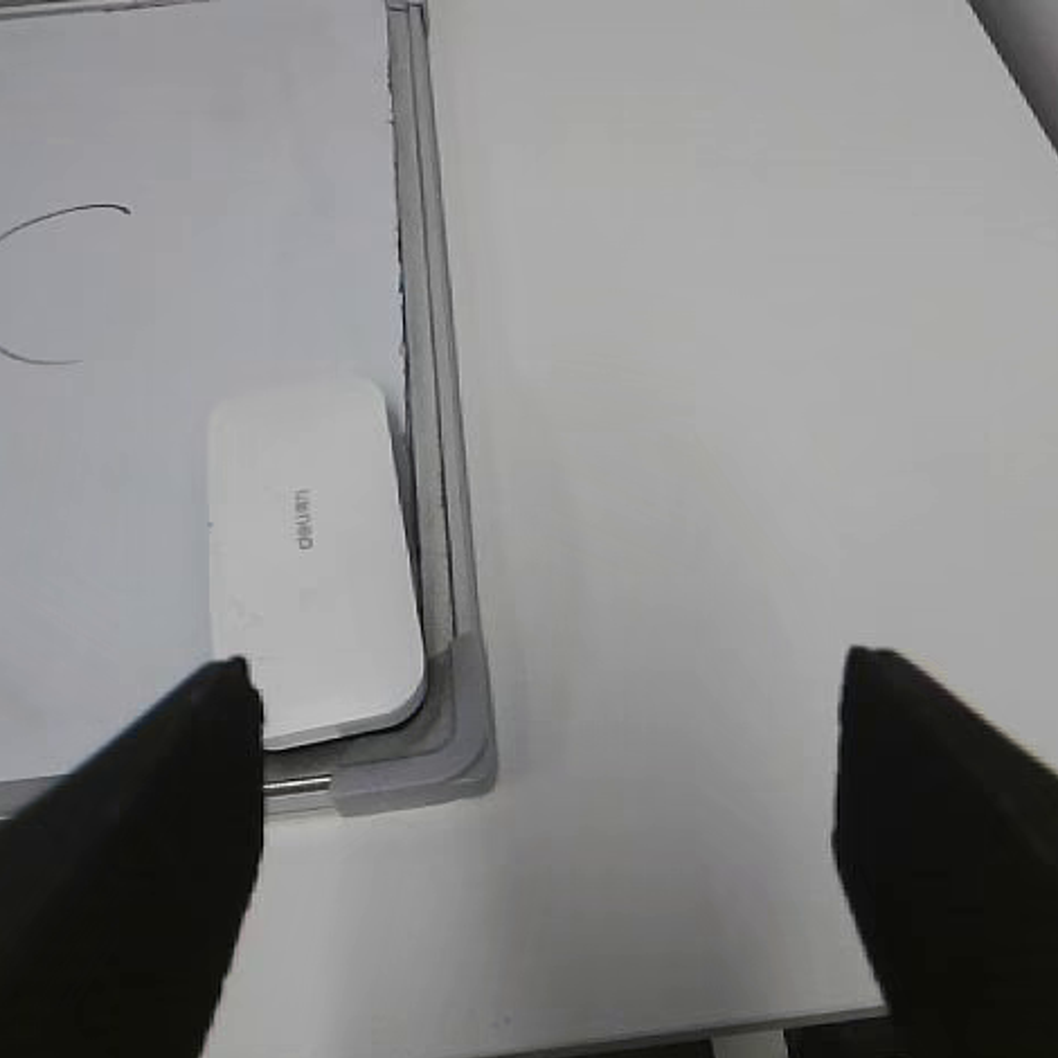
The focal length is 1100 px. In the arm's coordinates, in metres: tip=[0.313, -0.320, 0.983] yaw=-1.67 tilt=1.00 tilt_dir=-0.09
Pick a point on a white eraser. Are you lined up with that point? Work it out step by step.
White eraser: pixel (314, 595)
Spot straight below the gripper: (544, 994)
Error right in the picture: about -0.063 m
Error up in the picture: about 0.101 m
Picture right, in the arm's axes = (cos(yaw), sin(yaw)) = (cos(-1.67), sin(-1.67)) = (-0.099, -0.995)
Picture up, in the arm's axes = (-sin(yaw), cos(yaw)) = (0.995, -0.099)
Move = error right * picture right + error up * picture up = -0.063 * (-0.099, -0.995) + 0.101 * (0.995, -0.099) = (0.107, 0.053) m
Target = tip + move = (0.313, -0.320) + (0.107, 0.053) = (0.420, -0.267) m
Length of the move = sqrt(0.107^2 + 0.053^2) = 0.119 m
Lined up (within 0.02 m)? 0.119 >= 0.02, so no
